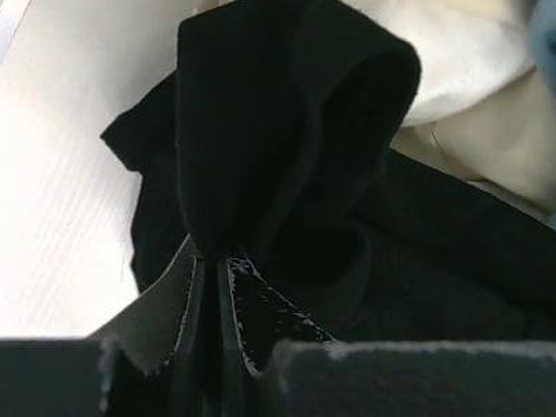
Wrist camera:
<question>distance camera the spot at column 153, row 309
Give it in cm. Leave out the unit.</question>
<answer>9.2</answer>
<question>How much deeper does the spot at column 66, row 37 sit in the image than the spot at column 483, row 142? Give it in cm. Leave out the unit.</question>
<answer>6.2</answer>
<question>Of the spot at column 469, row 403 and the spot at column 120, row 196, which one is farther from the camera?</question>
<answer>spot at column 120, row 196</answer>
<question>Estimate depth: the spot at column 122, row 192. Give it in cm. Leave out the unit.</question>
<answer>29.9</answer>
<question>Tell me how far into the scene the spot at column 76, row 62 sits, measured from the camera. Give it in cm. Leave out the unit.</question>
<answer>28.2</answer>
